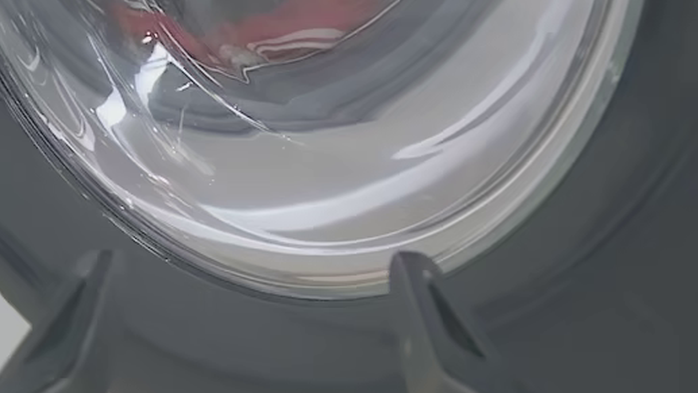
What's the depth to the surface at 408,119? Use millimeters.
429 millimetres

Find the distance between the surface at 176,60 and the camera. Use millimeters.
410 millimetres

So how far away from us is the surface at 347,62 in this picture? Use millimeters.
416 millimetres

